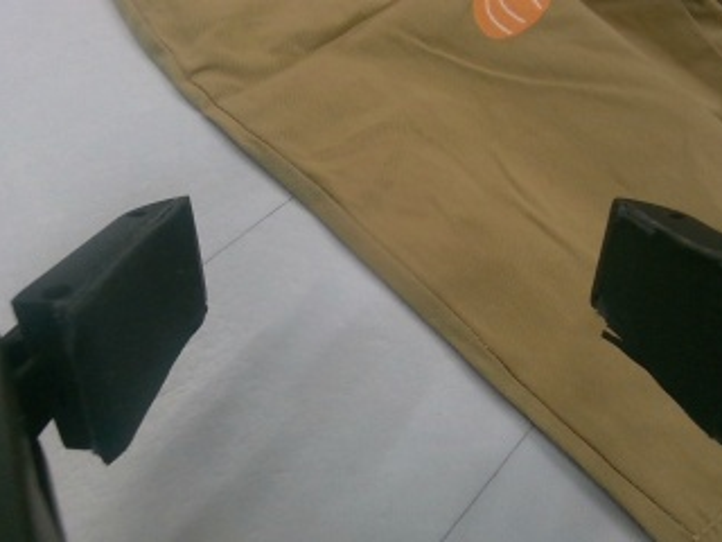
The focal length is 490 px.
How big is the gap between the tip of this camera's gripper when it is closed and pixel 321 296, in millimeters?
37

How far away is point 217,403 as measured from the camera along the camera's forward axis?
12.4 cm

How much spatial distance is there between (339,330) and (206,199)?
58 mm

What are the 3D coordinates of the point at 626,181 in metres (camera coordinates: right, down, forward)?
(0.086, -0.029, 0.158)

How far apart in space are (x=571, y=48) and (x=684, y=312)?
131mm

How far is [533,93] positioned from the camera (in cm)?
16.9

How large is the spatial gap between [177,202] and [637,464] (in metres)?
0.12

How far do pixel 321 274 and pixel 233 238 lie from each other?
0.03 m

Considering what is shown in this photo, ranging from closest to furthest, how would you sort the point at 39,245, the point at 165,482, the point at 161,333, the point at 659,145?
1. the point at 161,333
2. the point at 165,482
3. the point at 39,245
4. the point at 659,145

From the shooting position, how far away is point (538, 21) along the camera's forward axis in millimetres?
175

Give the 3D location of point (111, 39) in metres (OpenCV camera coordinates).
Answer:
(-0.090, -0.084, 0.177)

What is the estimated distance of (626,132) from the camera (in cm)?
16.3

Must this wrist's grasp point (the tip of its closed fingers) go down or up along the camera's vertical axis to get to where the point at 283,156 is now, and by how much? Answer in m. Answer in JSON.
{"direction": "up", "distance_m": 0.032}

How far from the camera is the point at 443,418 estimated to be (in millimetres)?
126

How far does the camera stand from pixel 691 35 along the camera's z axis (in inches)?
6.98

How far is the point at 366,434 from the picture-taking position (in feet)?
0.40

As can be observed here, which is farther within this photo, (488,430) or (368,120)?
(368,120)

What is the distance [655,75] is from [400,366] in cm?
13.9

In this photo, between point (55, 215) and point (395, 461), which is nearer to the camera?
point (395, 461)

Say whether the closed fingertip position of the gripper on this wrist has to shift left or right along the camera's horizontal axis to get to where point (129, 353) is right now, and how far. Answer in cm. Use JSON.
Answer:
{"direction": "left", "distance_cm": 4.1}

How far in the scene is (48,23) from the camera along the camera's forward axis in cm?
17.8

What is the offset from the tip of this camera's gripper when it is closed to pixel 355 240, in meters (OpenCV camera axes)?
(-0.007, -0.004, 0.038)

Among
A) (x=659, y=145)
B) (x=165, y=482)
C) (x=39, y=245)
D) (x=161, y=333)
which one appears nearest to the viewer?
(x=161, y=333)

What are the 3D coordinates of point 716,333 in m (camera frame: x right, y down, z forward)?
(0.051, 0.009, 0.070)

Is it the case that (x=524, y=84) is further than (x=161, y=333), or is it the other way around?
(x=524, y=84)

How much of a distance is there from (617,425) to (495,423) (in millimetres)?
32

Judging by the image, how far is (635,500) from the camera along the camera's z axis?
0.12m
